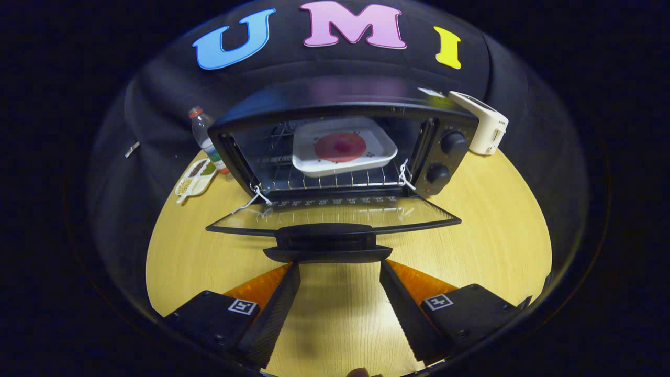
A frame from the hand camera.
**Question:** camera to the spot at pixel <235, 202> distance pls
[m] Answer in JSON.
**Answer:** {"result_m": 0.299}

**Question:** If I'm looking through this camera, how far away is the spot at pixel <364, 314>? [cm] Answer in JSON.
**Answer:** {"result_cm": 14.6}

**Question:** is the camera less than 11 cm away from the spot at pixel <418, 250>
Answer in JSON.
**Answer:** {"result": false}

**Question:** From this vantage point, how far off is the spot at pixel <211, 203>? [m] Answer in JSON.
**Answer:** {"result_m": 0.301}

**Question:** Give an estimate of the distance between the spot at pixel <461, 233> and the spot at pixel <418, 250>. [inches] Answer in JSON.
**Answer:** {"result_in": 3.6}

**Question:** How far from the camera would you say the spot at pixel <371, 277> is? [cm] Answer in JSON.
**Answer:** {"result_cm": 18.6}

